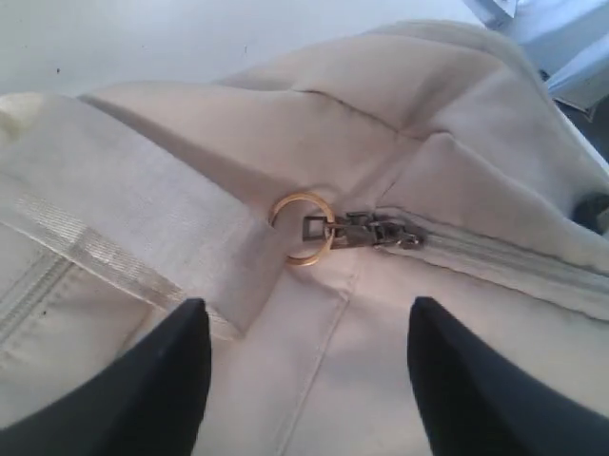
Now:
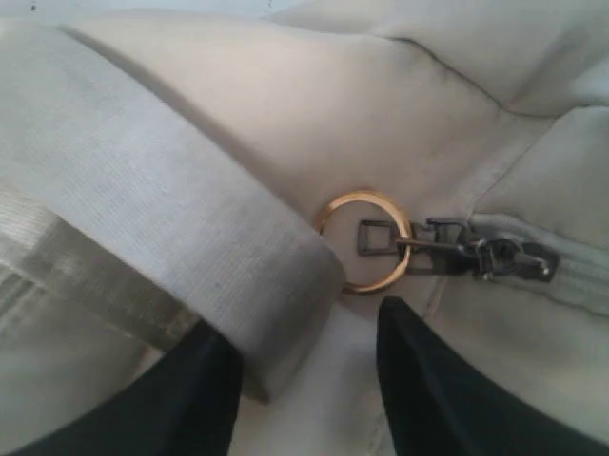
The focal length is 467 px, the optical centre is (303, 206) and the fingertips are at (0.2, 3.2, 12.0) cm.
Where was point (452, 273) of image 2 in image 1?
[359, 246]
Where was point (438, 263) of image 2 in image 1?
[351, 241]
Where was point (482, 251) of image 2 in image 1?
[376, 229]
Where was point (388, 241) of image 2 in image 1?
[322, 230]
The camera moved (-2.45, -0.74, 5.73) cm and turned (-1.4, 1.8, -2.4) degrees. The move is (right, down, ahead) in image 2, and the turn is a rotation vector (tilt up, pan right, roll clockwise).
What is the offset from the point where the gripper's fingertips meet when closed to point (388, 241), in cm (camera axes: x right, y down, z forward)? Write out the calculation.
Same point in image 1: (322, 230)
Lens distortion: small
With the camera's turn undone = (322, 230) rotated by (1.4, -1.8, 2.4) degrees = (307, 219)
Shift in x = 307 - 388 = -81 px
Pixels from centre = 307 - 303 = 4 px
Depth = (focal length * move right - pixels from centre * move ahead) / shift = (467 * (-2.45) - 4 * 5.73) / (-81) = (-1144.15 - 22.92) / (-81) = -1167.07 / (-81) = 14.4 cm
Right of the camera = (x - centre x) * depth / focal length = (388 - 303) * 14.4 / 467 = 2.6 cm
Down from the camera = (y - centre y) * depth / focal length = (241 - 206) * 14.4 / 467 = 1.1 cm
From the fingertips = (right, down, depth) - fingertips = (2.6, 1.1, 14.4) - (0.2, 3.2, 12.0) = (2.4, -2.1, 2.4) cm
Between the fingers? no
